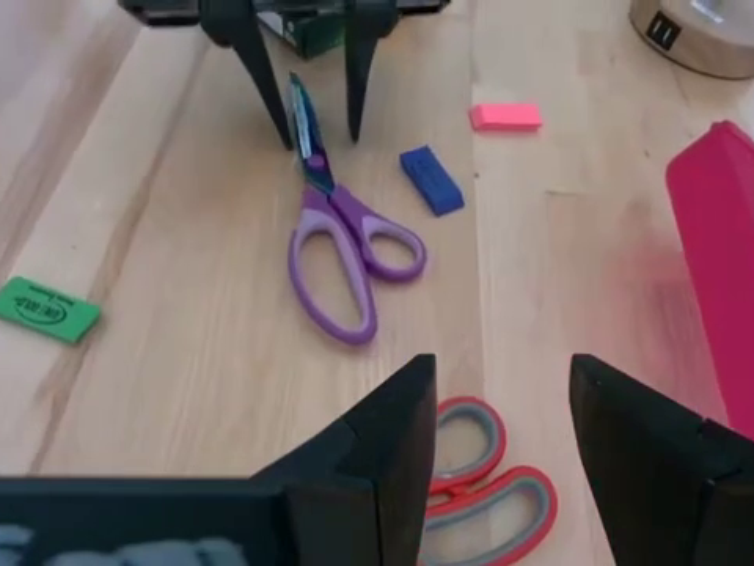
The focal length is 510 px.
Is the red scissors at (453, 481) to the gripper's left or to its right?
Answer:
Left
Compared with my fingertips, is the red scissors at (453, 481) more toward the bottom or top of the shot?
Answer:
Bottom
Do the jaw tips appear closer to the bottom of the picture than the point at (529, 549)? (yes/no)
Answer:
No
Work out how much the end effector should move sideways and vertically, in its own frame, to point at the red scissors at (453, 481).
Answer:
Left 1 centimetre; down 10 centimetres
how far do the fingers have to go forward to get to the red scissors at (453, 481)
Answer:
8 centimetres
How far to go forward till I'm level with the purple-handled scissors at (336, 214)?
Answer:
19 centimetres
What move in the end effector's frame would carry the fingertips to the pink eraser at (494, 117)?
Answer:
Right 2 centimetres; up 4 centimetres; forward 28 centimetres
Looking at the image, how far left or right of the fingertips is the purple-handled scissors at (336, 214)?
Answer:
Left 8 centimetres
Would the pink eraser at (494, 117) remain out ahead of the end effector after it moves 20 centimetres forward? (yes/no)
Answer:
Yes
